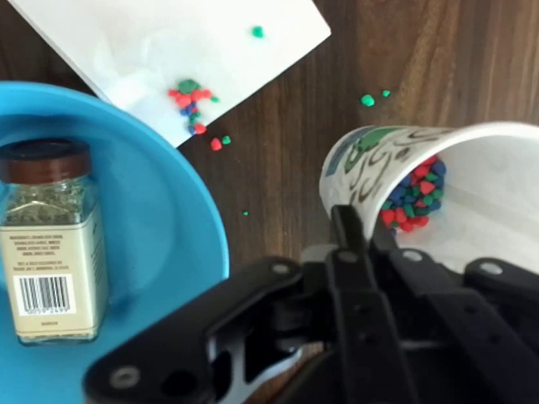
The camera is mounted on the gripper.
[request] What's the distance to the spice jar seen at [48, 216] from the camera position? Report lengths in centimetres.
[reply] Approximately 23.2 cm
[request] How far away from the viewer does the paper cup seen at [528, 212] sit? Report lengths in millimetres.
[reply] Approximately 189 mm
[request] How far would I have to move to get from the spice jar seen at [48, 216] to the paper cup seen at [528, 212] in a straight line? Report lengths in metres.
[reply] Approximately 0.215 m
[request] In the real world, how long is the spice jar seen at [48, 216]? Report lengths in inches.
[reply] Approximately 4.3 in
